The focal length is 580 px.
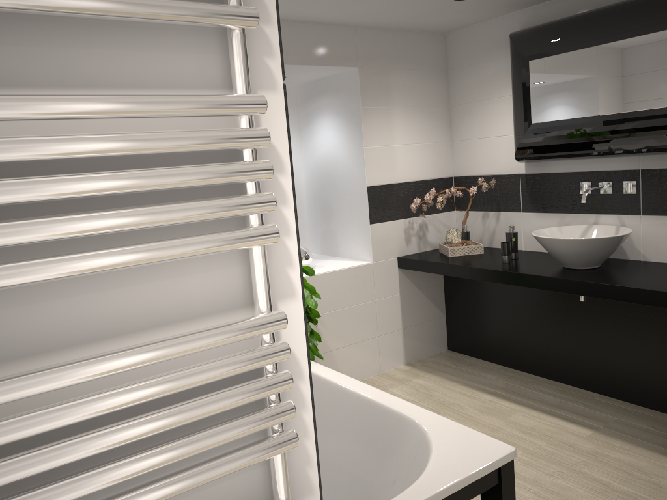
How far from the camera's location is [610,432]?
3.17 metres

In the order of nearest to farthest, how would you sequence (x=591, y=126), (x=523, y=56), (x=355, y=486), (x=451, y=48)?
(x=355, y=486), (x=591, y=126), (x=523, y=56), (x=451, y=48)

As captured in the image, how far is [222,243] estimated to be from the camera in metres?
0.58

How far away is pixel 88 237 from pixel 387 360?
3972 mm

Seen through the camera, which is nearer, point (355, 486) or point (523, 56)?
point (355, 486)

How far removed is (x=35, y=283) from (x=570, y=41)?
11.7ft

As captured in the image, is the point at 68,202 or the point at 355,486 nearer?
the point at 68,202

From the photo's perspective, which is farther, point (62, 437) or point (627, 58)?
point (627, 58)

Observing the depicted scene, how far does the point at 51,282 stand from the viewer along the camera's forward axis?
542 mm

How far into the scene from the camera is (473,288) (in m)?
4.41

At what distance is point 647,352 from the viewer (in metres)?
3.37

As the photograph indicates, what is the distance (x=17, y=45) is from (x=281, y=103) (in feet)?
0.90

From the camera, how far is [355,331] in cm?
417

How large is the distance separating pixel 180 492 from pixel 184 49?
1.48 ft

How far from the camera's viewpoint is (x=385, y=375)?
4272 mm

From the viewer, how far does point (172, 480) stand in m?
0.57

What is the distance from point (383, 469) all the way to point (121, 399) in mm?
1835

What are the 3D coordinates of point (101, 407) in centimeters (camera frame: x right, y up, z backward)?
(-21, -16, -52)

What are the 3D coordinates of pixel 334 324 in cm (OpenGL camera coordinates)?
(1, -66, -406)

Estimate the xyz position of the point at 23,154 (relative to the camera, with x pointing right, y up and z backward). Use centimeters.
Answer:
(-26, 6, -48)

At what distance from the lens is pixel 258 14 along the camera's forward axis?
0.60 meters

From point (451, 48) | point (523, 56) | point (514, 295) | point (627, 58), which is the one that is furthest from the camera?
point (451, 48)

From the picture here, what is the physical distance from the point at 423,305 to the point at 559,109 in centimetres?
180
